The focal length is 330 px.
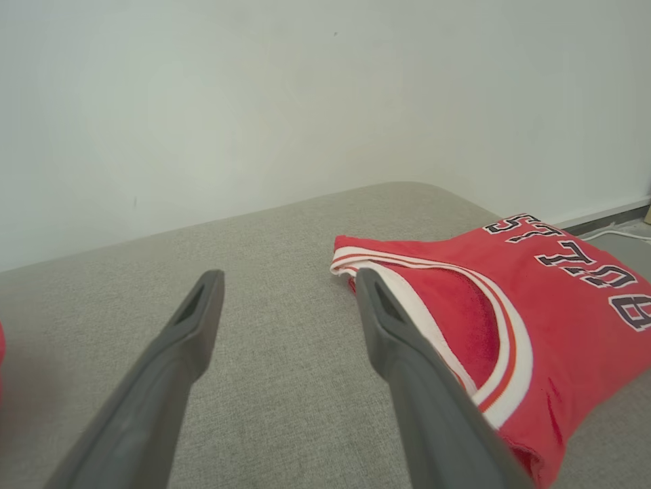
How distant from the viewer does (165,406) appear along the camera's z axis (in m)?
0.06

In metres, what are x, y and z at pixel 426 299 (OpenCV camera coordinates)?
(0.064, 0.036, 0.219)

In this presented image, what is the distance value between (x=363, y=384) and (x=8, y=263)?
0.62 m

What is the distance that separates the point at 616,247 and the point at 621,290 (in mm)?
859

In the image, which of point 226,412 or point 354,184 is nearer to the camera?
point 226,412

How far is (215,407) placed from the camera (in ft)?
0.61

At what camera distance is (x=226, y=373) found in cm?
20.6

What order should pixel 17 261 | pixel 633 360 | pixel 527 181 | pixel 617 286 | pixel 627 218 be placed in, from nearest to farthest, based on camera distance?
1. pixel 633 360
2. pixel 617 286
3. pixel 17 261
4. pixel 527 181
5. pixel 627 218

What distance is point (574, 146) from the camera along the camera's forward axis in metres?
0.76

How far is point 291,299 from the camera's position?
26.1 cm

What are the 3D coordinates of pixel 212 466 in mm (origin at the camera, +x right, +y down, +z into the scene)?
(-57, 112, 163)

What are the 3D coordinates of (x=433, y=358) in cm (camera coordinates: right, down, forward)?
(2.4, 2.6, 7.7)

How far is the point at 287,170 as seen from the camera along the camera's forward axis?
574 mm

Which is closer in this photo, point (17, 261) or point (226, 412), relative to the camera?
point (226, 412)

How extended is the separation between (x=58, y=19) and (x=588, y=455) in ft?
2.13

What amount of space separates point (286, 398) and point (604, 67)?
89.3 cm

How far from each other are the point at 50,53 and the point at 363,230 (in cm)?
46.9

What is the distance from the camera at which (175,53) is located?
17.58 inches

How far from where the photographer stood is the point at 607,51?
2.211 ft

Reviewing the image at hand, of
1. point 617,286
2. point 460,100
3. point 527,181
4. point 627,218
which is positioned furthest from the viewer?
point 627,218

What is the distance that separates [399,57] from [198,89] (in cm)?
32.4

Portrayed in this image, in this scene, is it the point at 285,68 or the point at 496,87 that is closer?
the point at 285,68

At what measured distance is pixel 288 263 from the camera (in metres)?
0.31
